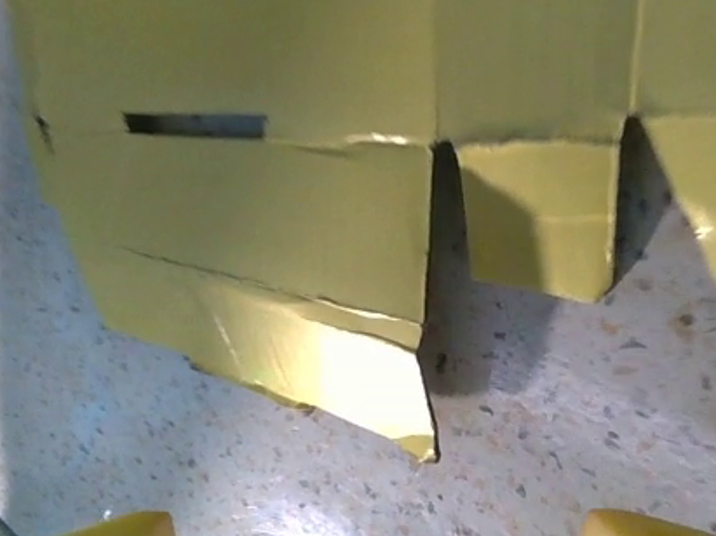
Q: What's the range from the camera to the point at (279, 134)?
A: 0.141 metres
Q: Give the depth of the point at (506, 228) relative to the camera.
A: 0.115 metres
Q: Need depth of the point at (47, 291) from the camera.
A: 0.238 metres
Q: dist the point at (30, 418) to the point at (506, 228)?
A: 0.235 metres
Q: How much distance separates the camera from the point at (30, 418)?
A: 0.275 metres
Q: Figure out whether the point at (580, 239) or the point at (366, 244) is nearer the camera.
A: The point at (580, 239)
